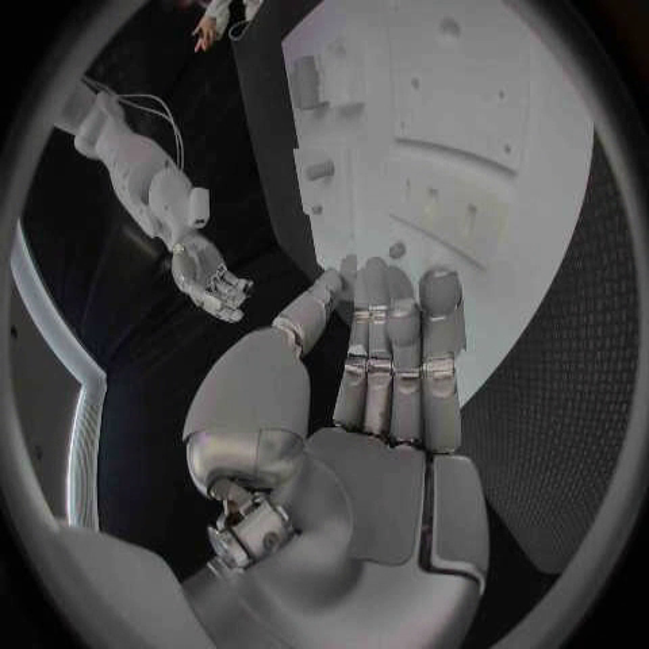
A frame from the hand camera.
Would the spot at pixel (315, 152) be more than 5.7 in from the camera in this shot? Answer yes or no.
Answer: Yes.
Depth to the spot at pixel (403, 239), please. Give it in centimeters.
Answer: 18.7 cm.
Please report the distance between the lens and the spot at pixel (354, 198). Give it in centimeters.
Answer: 22.3 cm.
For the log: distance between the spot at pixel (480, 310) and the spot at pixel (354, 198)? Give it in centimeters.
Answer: 18.7 cm.
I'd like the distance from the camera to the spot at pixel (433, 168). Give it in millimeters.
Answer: 114 mm.
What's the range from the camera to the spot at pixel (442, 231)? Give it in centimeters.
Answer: 13.6 cm.
